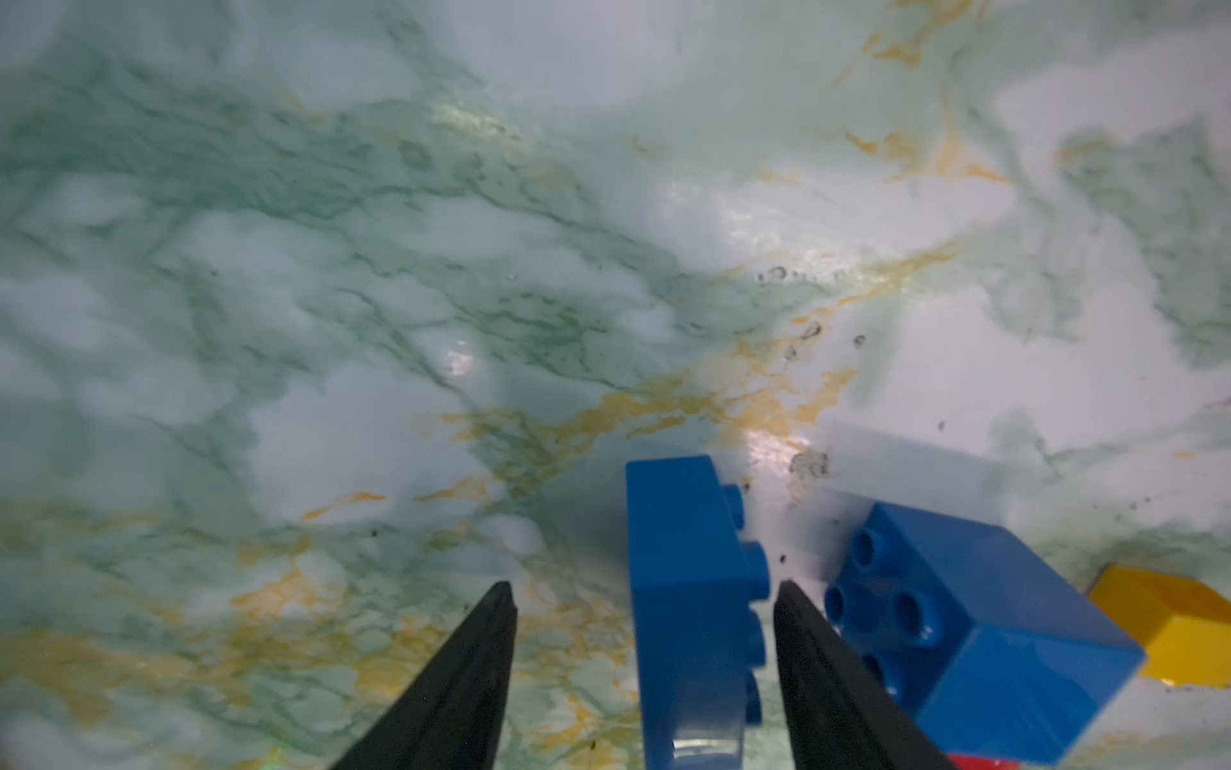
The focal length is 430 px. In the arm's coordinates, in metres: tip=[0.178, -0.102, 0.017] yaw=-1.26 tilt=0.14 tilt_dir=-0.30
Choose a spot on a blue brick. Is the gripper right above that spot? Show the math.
Blue brick: at (985, 643)
Going straight down, the gripper lands at: (636, 607)
Error right in the image ≈ 0.061 m
Error up in the image ≈ 0.008 m (as if seen from straight overhead; perspective puts the point's pixel below the landing spot)
Image right, in the arm's axes = (cos(yaw), sin(yaw)) = (cos(-1.26), sin(-1.26)) = (0.306, -0.952)
Image up, in the arm's axes = (-sin(yaw), cos(yaw)) = (0.952, 0.306)
Move = error right × image right + error up × image up = 0.061 × (0.306, -0.952) + 0.008 × (0.952, 0.306) = (0.026, -0.056) m
New position = tip + move = (0.178, -0.102) + (0.026, -0.056) = (0.204, -0.158) m
Length of the move = √(0.026² + (-0.056)²) = 0.062 m
Lined up (within 0.02 m)? 0.062 ≥ 0.02, so no
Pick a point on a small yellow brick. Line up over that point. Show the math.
Small yellow brick: at (1143, 605)
Going straight down, the gripper lands at: (636, 607)
Error right in the image ≈ 0.128 m
Error up in the image ≈ -0.013 m
Image right, in the arm's axes = (cos(yaw), sin(yaw)) = (cos(-1.26), sin(-1.26)) = (0.306, -0.952)
Image up, in the arm's axes = (-sin(yaw), cos(yaw)) = (0.952, 0.306)
Move = error right × image right + error up × image up = 0.128 × (0.306, -0.952) + (-0.013) × (0.952, 0.306) = (0.027, -0.126) m
New position = tip + move = (0.178, -0.102) + (0.027, -0.126) = (0.205, -0.228) m
Length of the move = √(0.027² + (-0.126)²) = 0.129 m
Already lined up (within 0.02 m)? 0.129 ≥ 0.02, so no
